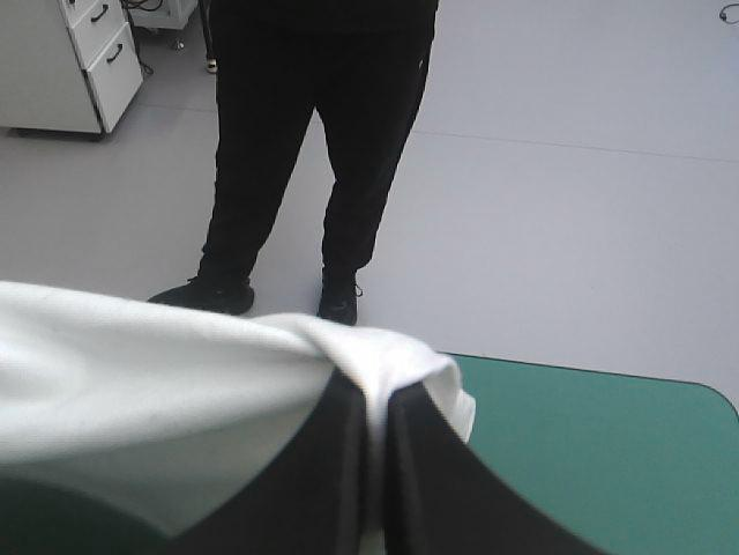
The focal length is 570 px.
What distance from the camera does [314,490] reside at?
0.072 metres

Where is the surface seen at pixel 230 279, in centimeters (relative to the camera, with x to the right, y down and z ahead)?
(-33.8, 7.1, 140.0)

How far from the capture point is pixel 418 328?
1.563 metres

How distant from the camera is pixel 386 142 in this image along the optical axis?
1.063 m

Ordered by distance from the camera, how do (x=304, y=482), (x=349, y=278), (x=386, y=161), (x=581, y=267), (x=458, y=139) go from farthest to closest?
(x=458, y=139)
(x=581, y=267)
(x=349, y=278)
(x=386, y=161)
(x=304, y=482)

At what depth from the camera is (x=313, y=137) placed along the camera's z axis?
7.257 ft

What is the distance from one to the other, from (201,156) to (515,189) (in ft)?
3.793

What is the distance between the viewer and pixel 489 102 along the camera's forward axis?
2.454m

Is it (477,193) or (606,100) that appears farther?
(606,100)

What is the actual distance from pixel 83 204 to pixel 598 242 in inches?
66.85

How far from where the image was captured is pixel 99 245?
1776 millimetres

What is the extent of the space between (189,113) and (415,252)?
3.866ft

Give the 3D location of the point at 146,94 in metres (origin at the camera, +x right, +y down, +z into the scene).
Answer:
(-0.939, -0.660, 2.430)

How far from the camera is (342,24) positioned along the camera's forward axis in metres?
0.863

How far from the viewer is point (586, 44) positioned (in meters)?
2.908

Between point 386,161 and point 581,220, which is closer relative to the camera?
point 386,161

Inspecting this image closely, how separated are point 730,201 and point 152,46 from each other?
253.7 cm
